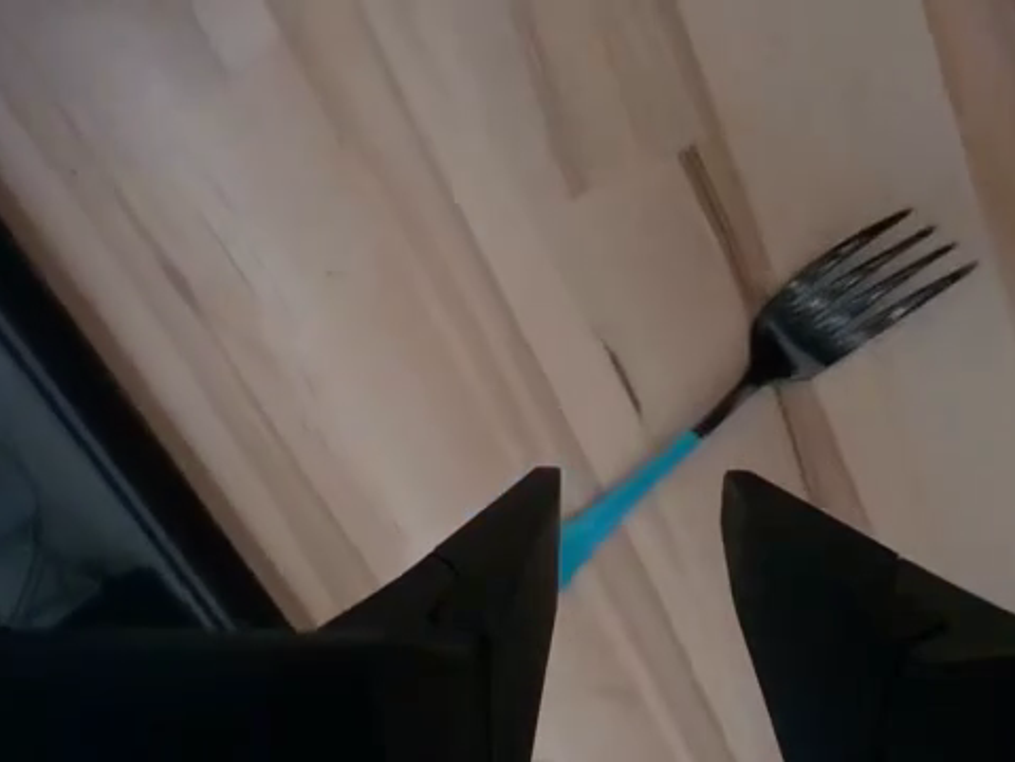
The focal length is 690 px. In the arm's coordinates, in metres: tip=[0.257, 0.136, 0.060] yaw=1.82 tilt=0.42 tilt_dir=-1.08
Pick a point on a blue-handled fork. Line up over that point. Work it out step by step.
Blue-handled fork: at (821, 318)
Where the gripper would land: (749, 351)
Gap right in the image ≈ 0.015 m
Gap up in the image ≈ 0.011 m
Image right, in the arm's axes = (cos(yaw), sin(yaw)) = (cos(1.82), sin(1.82)) = (-0.247, 0.969)
Image up, in the arm's axes = (-sin(yaw), cos(yaw)) = (-0.969, -0.247)
Move = gap right × image right + gap up × image up = 0.015 × (-0.247, 0.969) + 0.011 × (-0.969, -0.247) = (-0.014, 0.012) m
Target = tip + move = (0.257, 0.136) + (-0.014, 0.012) = (0.243, 0.148) m
Distance to move = √((-0.014)² + 0.012²) = 0.018 m
Lined up to begin with (within 0.02 m)? 0.018 < 0.02, so yes
